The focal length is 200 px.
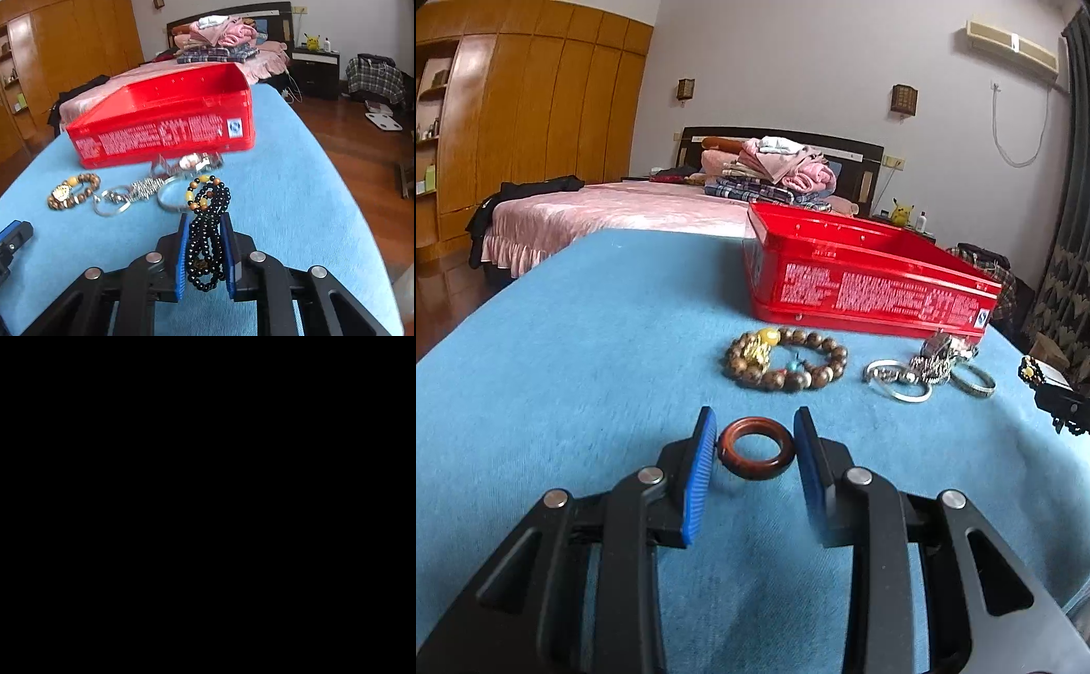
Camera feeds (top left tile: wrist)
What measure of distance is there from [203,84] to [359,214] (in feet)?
1.208

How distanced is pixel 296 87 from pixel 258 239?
201.0cm

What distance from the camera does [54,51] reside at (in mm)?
2022

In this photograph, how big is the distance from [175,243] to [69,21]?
3.700 metres

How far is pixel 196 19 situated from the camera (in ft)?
7.625

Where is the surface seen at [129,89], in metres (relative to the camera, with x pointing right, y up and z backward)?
(-0.173, 0.176, -0.404)

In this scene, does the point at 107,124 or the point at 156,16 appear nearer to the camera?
the point at 107,124

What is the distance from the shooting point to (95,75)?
2.761 meters

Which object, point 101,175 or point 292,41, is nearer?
point 101,175

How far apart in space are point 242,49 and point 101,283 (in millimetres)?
1521

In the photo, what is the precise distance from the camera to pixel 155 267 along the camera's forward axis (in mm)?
73

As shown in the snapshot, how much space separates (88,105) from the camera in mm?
944

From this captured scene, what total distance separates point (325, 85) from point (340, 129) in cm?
67.8

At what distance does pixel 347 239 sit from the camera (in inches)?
4.54

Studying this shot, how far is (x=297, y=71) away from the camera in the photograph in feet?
5.510

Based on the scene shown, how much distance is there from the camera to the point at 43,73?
2018 millimetres

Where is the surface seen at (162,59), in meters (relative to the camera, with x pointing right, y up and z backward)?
(-0.567, 1.383, -2.270)

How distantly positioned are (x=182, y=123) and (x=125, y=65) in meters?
3.746

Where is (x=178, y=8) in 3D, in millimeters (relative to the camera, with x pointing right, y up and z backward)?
(-423, 2421, -2360)

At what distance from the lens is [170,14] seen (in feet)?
8.176

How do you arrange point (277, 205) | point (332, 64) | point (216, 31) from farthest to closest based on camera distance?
point (332, 64) → point (216, 31) → point (277, 205)

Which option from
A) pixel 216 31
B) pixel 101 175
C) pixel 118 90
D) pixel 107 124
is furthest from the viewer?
pixel 216 31

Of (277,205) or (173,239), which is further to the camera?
(277,205)
